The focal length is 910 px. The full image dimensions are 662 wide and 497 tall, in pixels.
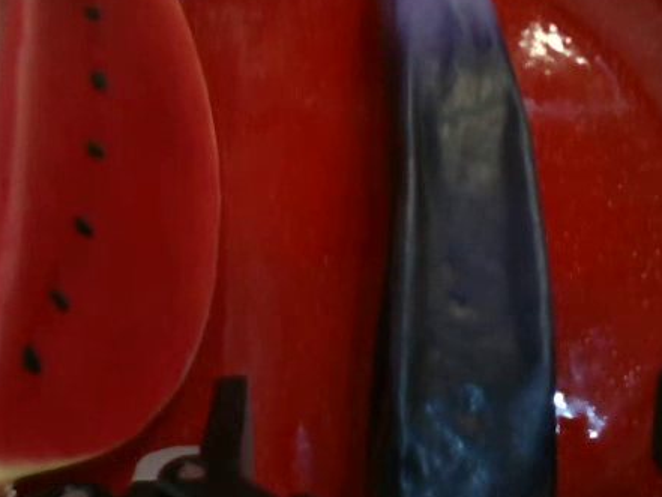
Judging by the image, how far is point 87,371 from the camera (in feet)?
0.619

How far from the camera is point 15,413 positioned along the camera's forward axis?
0.558ft

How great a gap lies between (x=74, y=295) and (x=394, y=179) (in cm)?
8.3

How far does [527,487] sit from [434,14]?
0.118m

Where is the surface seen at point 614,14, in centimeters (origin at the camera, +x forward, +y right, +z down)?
(25.8, 7.8, -6.5)

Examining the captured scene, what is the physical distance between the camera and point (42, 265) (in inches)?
7.09

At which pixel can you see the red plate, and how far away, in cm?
(640,185), 24.8 cm

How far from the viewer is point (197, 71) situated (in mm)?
241

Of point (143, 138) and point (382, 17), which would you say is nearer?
point (143, 138)

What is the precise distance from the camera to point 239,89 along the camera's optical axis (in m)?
0.263

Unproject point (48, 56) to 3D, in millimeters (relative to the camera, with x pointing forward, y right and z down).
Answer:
(188, -59, -40)

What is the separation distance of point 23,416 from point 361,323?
9.8cm

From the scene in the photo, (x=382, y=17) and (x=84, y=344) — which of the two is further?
(x=382, y=17)

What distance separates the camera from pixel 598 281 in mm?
242

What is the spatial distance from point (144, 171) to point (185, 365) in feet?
0.160

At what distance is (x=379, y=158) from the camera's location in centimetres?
25.6

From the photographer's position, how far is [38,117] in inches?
7.23

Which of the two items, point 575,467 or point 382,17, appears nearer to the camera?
point 575,467
